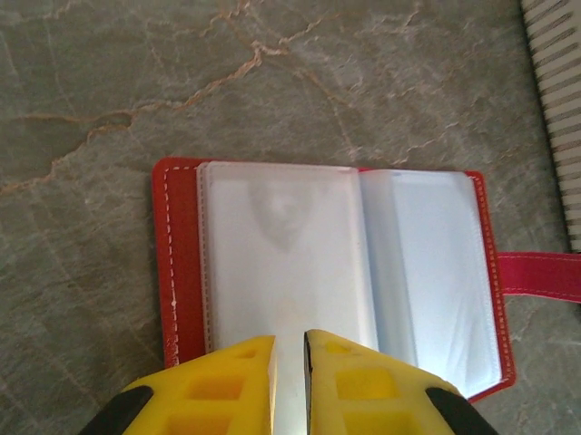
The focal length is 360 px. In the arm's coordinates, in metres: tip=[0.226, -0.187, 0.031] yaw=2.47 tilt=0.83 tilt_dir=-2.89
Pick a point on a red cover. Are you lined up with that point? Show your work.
Red cover: at (174, 172)
Going straight down, the gripper lands at: (252, 339)
Offset right in the picture ≈ -0.028 m
Offset up in the picture ≈ 0.048 m
Picture right, in the arm's axes = (cos(yaw), sin(yaw)) = (cos(2.47), sin(2.47)) = (-0.783, 0.622)
Picture up, in the arm's axes = (-sin(yaw), cos(yaw)) = (-0.622, -0.783)
Move = offset right * picture right + offset up * picture up = -0.028 * (-0.783, 0.622) + 0.048 * (-0.622, -0.783) = (-0.008, -0.055) m
Target = tip + move = (0.226, -0.187) + (-0.008, -0.055) = (0.218, -0.242) m
Distance to move = sqrt((-0.008)^2 + (-0.055)^2) = 0.056 m
Lined up (within 0.02 m)? 0.056 >= 0.02, so no
